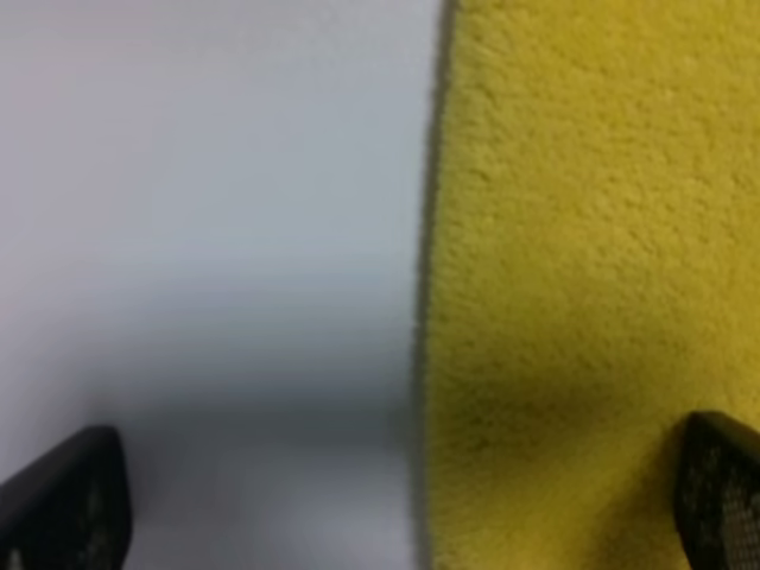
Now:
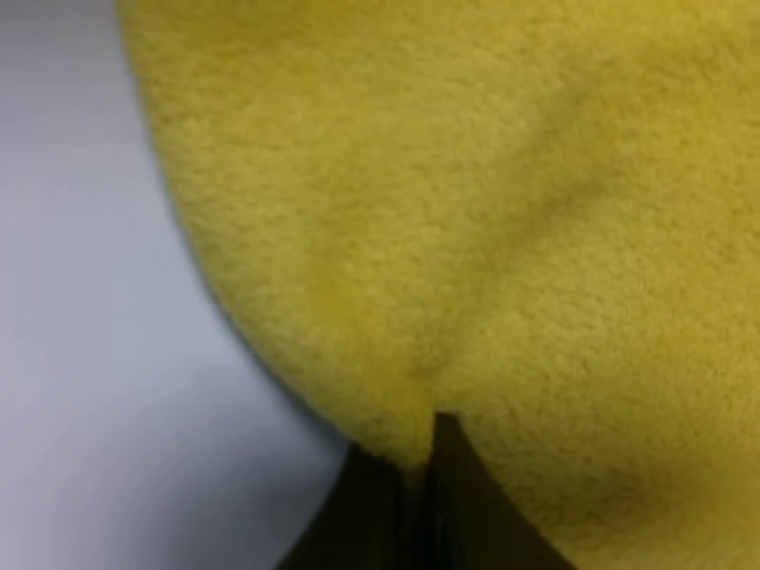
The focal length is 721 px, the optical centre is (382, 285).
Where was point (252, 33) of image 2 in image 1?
out of view
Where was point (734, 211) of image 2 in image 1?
out of view
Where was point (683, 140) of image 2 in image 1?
out of view
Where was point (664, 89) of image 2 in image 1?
out of view
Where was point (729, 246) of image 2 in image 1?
out of view
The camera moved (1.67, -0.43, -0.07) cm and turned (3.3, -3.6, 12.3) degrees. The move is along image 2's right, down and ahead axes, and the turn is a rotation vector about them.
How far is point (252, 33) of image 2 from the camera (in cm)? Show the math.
In image 1: out of view, so can't triangulate
Estimated depth ≈ 9.9 cm
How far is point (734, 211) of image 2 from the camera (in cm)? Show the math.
In image 1: out of view, so can't triangulate
Estimated depth ≈ 10.9 cm
